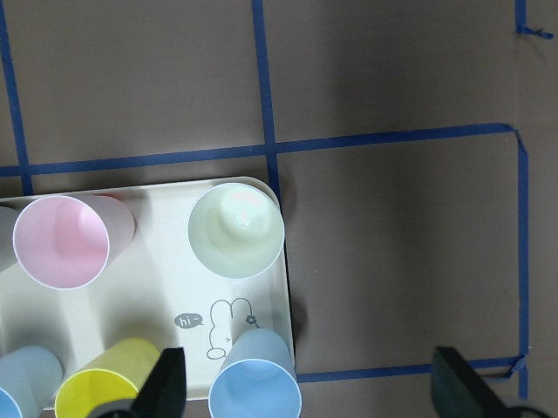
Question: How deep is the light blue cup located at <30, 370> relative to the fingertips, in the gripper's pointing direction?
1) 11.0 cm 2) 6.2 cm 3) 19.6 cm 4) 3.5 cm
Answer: 3

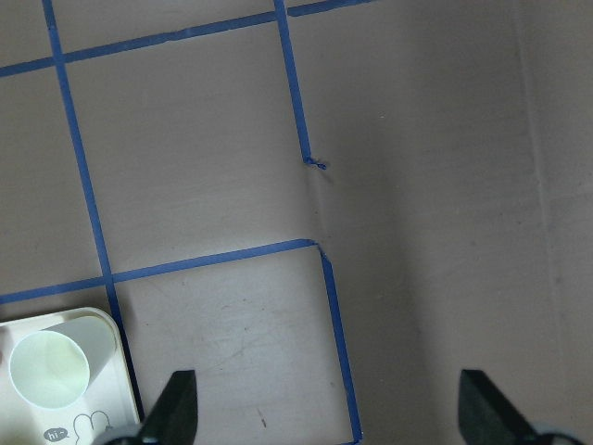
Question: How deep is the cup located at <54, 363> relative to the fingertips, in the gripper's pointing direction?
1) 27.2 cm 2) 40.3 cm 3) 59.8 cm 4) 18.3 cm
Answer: 1

